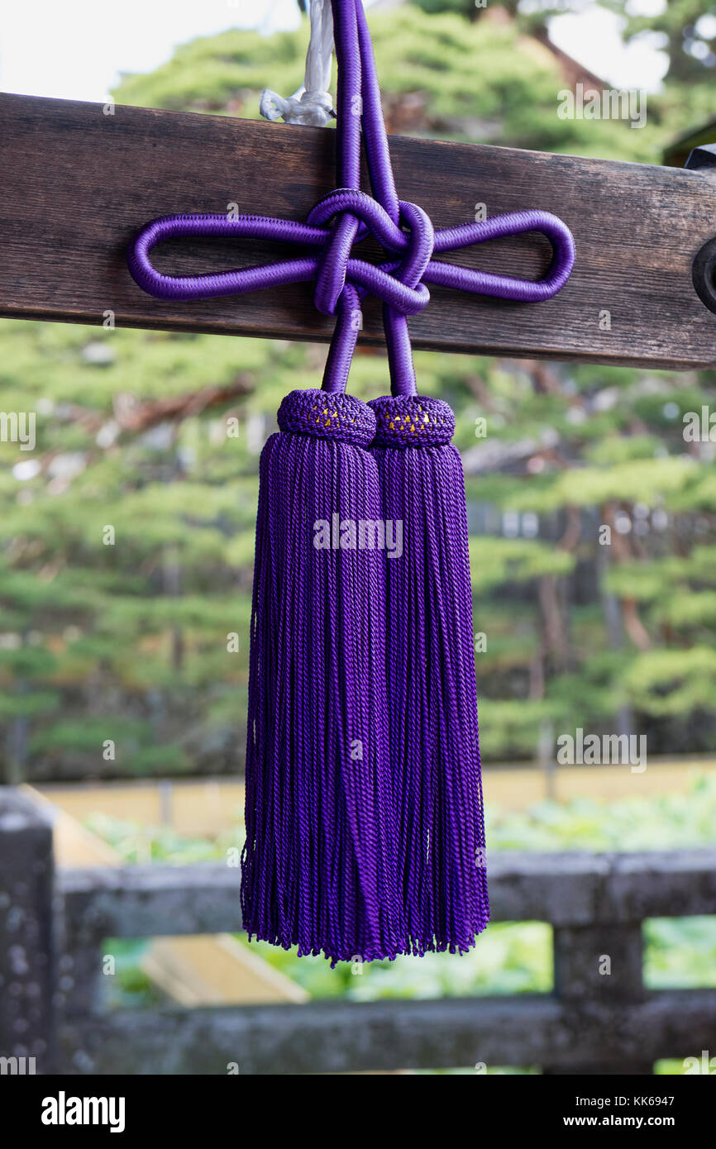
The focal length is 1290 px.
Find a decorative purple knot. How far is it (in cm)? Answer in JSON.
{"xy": [352, 268], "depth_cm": 61.0}
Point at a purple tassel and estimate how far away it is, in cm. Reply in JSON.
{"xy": [320, 693], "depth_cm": 57.3}
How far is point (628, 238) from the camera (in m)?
0.675
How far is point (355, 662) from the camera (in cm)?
57.4
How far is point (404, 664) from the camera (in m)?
0.595
